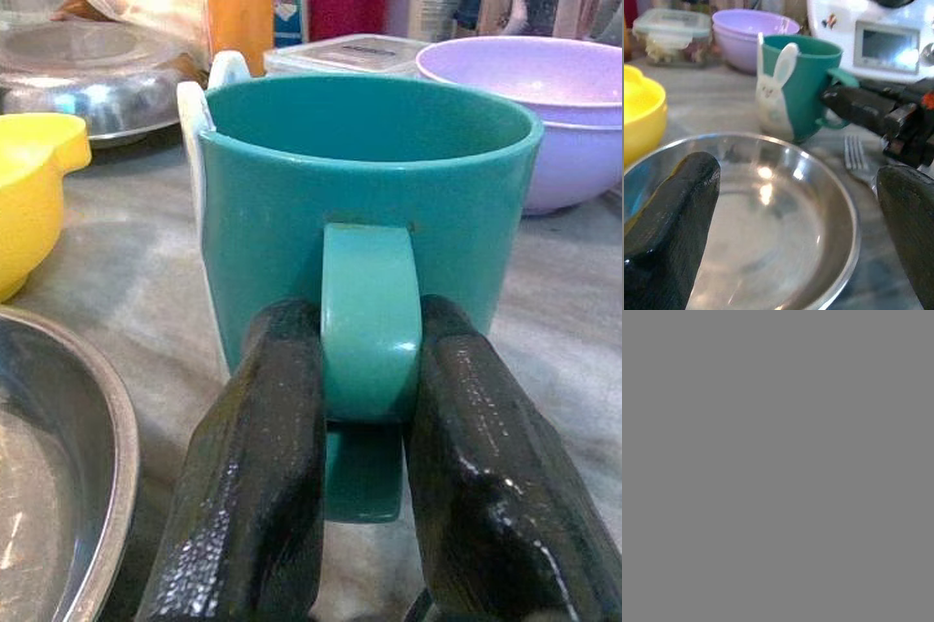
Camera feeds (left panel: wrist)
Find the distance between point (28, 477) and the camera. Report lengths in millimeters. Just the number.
151
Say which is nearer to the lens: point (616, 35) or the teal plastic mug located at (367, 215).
teal plastic mug located at (367, 215)
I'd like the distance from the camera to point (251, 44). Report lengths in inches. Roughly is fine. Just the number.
16
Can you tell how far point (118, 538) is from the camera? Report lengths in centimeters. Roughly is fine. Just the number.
11
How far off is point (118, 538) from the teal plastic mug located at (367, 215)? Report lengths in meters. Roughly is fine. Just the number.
0.08
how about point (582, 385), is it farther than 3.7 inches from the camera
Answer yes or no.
yes
